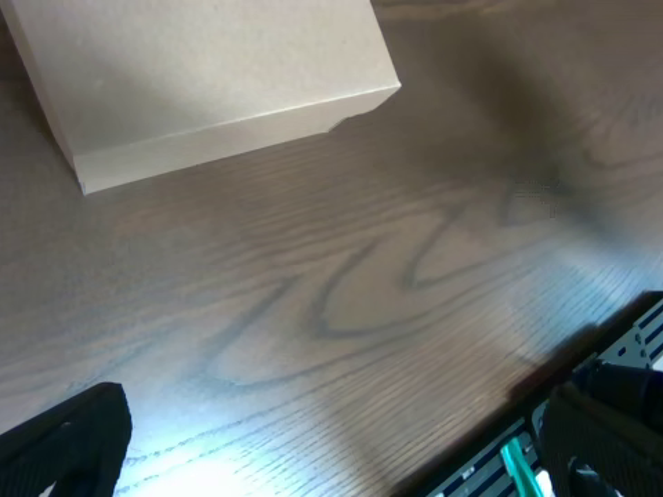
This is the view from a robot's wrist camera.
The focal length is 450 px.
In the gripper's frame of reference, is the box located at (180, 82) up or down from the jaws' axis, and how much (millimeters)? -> Move 49 mm up.
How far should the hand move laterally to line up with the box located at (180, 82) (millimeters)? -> Best guess: 76 mm left.
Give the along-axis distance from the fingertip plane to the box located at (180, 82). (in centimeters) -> 16.7 cm more.
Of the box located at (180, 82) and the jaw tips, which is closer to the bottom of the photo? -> The jaw tips are closer to the bottom edge than the box located at (180, 82).
